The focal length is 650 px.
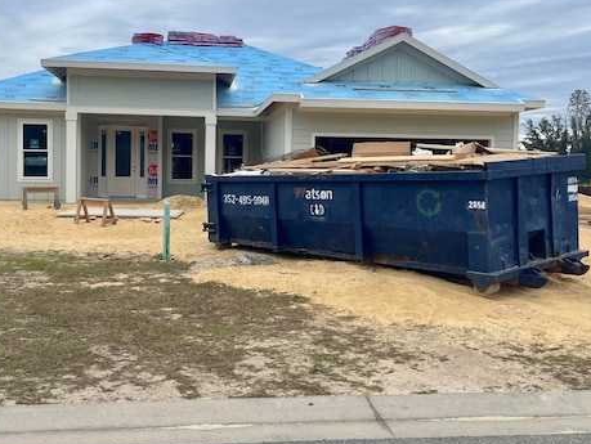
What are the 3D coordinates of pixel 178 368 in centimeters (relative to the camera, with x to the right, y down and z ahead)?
(-91, 113, 504)

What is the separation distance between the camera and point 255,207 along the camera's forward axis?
10.4 m

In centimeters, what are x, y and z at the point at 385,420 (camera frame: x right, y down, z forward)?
(57, 125, 425)

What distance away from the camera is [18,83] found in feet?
63.9

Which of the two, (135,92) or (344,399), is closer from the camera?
(344,399)

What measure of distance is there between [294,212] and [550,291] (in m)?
3.63

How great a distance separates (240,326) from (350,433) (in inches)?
97.1

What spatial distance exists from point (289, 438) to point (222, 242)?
7351 mm

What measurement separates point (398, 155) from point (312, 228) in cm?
181

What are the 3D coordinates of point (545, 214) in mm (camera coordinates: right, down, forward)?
(3133, -105, 8435)

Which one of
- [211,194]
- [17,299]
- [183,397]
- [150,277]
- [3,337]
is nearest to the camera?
[183,397]

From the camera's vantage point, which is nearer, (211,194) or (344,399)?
(344,399)

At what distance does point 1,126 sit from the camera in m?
18.1

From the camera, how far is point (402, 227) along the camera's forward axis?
331 inches

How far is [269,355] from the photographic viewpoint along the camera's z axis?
5.45 m

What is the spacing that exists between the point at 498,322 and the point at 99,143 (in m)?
16.2

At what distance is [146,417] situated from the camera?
13.6 ft

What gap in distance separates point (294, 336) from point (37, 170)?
14.9 metres

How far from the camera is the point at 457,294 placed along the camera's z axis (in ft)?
25.5

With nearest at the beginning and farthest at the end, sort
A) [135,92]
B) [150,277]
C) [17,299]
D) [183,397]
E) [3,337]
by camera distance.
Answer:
[183,397] → [3,337] → [17,299] → [150,277] → [135,92]

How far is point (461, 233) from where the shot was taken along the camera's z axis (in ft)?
25.5

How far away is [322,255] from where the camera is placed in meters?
9.64

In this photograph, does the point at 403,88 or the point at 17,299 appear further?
the point at 403,88
